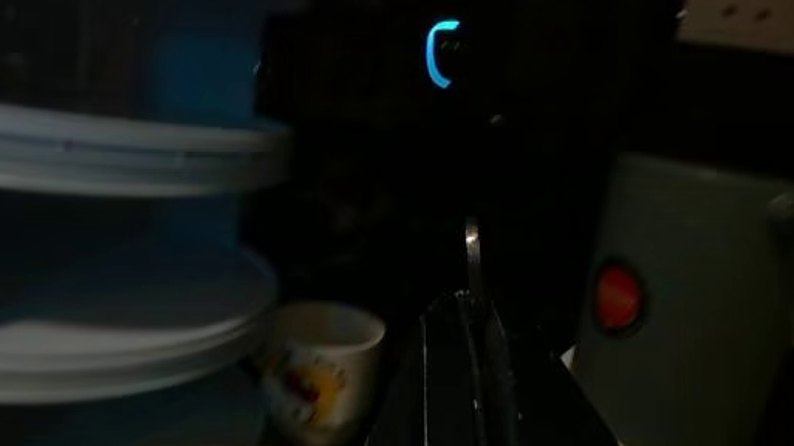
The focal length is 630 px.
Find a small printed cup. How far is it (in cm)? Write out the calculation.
Position in the image: (321, 364)
Opposite edges: (265, 364), (373, 384)
Apparent size = √((373 − 265)² + (384 − 364)²) = 110 px
Actual size ≈ 7.7 cm
Depth = focal length × actual size / apparent size = 630 × 7.7 / 110 = 44.1 cm
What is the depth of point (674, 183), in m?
0.319
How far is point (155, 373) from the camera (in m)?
0.307
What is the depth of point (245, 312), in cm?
37.6
